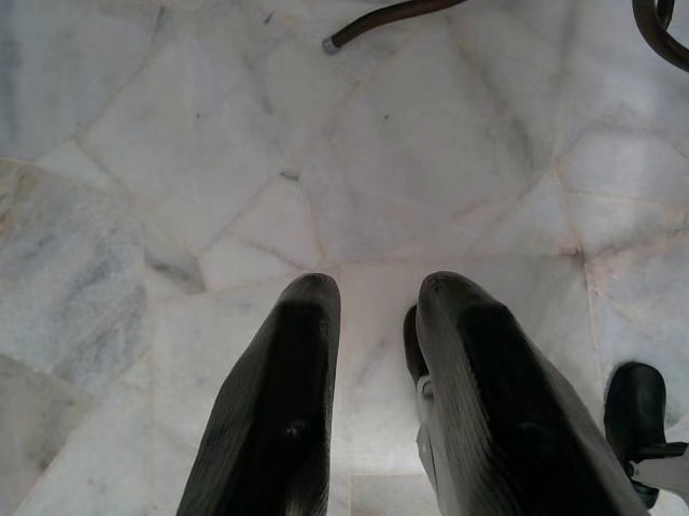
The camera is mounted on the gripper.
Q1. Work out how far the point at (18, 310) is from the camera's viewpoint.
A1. roughly 0.713 m

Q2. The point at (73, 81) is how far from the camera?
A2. roughly 0.787 m

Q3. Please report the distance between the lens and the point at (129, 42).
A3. roughly 0.772 m

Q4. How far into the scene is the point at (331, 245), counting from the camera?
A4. roughly 0.670 m

